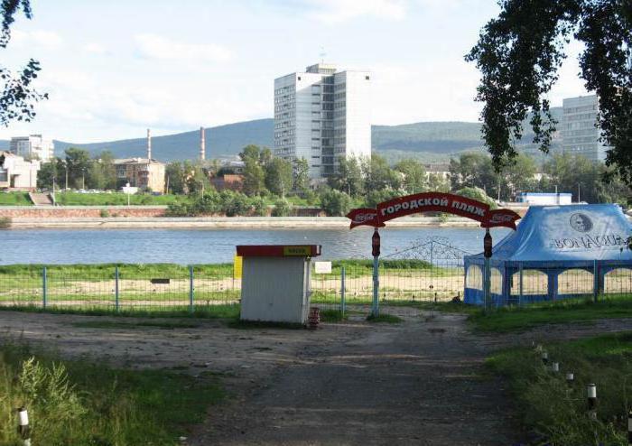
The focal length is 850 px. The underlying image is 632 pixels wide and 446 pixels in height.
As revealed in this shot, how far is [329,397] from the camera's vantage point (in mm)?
12711

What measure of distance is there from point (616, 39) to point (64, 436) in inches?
568

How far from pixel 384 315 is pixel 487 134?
8.53 m

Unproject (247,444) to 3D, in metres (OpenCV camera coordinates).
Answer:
(-0.80, 2.59, 9.88)

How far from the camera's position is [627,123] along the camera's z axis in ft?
51.3

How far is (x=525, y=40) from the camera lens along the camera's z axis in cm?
1869

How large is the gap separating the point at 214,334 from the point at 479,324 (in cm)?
803

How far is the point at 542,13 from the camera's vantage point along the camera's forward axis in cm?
1858

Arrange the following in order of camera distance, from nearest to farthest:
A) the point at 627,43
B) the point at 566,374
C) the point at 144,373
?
the point at 566,374, the point at 144,373, the point at 627,43

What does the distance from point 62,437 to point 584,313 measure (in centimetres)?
1943

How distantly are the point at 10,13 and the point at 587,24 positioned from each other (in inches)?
469

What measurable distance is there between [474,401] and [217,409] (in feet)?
12.4

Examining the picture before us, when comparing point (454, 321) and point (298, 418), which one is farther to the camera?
point (454, 321)

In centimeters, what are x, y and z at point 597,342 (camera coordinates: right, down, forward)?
(577, 245, 1738)

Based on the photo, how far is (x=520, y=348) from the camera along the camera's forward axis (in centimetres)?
1728

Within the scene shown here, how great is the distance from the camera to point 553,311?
2670cm

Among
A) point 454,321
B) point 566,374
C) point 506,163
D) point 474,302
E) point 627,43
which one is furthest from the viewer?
point 474,302

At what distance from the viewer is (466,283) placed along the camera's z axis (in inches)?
1342

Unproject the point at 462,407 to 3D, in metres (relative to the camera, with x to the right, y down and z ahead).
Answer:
(2.09, 2.63, 12.05)

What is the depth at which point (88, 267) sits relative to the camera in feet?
166

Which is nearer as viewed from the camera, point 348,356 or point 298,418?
point 298,418

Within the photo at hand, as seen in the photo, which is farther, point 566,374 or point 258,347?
point 258,347

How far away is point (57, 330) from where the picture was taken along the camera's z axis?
21.4 metres
